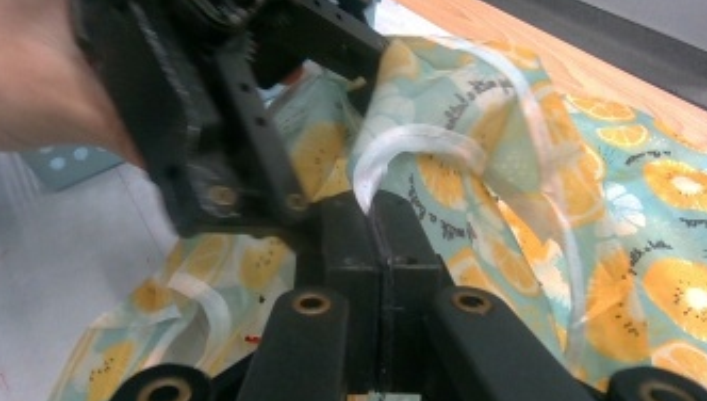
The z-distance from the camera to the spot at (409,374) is 80mm.
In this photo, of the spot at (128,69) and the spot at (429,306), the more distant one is the spot at (128,69).
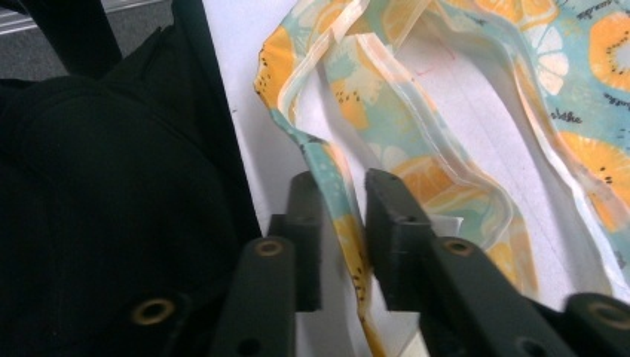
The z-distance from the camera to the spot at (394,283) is 76mm.
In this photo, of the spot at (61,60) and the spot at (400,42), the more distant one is the spot at (61,60).
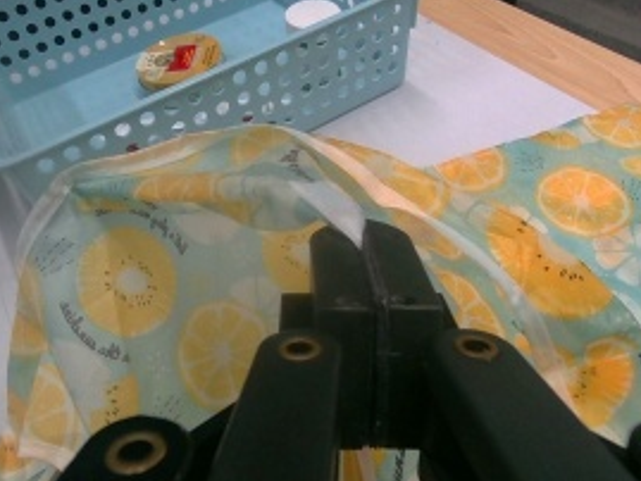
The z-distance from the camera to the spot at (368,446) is 83mm.
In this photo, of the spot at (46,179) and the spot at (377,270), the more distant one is the spot at (46,179).
